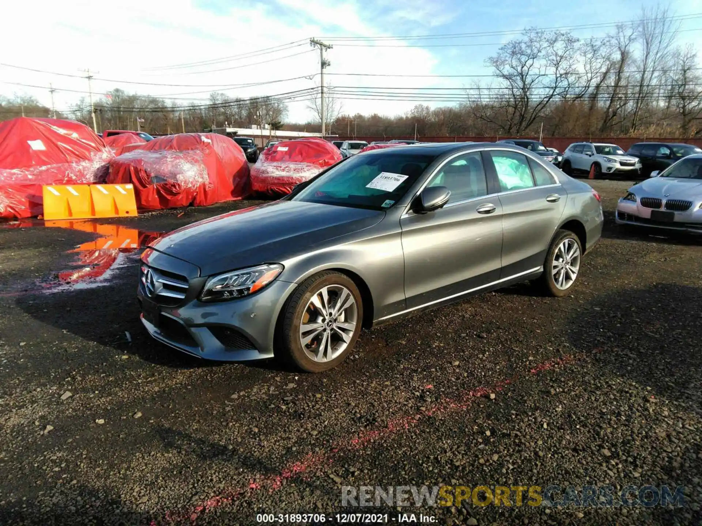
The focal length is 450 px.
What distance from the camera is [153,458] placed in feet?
7.97

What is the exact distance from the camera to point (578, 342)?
386 cm

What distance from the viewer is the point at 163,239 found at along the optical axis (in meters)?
3.73

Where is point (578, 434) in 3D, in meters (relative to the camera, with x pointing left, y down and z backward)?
(-1.32, 1.00, -2.64)

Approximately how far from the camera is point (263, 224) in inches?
141

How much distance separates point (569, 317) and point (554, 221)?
102cm

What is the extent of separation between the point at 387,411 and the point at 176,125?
84.8m

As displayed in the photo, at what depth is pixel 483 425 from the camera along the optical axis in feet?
8.91

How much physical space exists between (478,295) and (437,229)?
1084 mm

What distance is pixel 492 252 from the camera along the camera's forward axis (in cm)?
420

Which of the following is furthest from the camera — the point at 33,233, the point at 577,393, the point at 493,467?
the point at 33,233

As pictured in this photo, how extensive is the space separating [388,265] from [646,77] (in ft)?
199

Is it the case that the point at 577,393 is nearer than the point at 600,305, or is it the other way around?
the point at 577,393

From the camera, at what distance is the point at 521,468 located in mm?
2357

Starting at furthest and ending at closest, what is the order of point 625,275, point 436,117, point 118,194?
point 436,117, point 118,194, point 625,275

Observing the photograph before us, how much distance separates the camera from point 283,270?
9.94ft

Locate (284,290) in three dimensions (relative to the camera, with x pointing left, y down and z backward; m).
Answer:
(0.44, 0.18, -3.03)

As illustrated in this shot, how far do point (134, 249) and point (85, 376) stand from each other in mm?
4571

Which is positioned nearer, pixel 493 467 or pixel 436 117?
pixel 493 467

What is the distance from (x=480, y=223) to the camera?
4094mm

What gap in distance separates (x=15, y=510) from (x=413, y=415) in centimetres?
207

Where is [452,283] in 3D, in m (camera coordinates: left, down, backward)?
(-0.88, 0.18, -3.94)

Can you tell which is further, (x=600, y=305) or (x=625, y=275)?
(x=625, y=275)
